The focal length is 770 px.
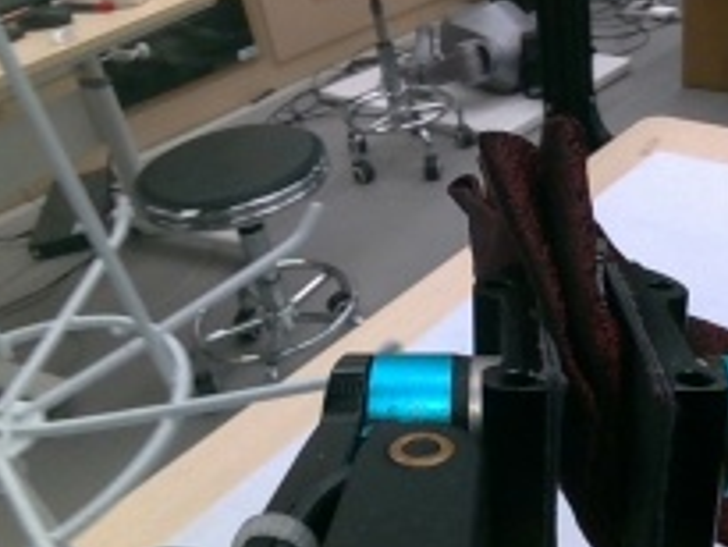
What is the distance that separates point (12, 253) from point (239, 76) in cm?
101.1

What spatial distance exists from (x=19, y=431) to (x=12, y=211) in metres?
2.484

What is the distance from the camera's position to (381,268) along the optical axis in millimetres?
1829

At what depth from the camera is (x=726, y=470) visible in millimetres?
77

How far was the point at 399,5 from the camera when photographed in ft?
10.368

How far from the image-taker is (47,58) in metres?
1.383

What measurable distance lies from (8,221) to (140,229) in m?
0.488

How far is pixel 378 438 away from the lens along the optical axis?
72mm

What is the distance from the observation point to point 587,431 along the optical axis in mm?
89

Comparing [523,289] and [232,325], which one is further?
[232,325]

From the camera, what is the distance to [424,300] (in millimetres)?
601

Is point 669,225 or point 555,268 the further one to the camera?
point 669,225

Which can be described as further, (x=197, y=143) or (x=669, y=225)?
(x=197, y=143)

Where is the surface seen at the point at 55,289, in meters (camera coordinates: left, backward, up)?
(0.746, -2.043, -0.041)

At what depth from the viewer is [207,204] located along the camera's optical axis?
1.221 metres

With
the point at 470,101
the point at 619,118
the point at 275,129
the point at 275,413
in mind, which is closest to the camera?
the point at 275,413

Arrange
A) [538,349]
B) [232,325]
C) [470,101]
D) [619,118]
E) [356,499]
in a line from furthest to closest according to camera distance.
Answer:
[470,101] → [619,118] → [232,325] → [538,349] → [356,499]

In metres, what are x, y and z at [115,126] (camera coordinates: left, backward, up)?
(0.568, -1.923, 0.344)

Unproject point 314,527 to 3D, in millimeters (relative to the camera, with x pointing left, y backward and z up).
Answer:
(4, -71, -23)

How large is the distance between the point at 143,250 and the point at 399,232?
26.71 inches

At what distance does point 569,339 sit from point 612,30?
10.391 ft

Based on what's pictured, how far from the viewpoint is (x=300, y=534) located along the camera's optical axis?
0.068 meters

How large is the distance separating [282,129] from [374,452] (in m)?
1.380
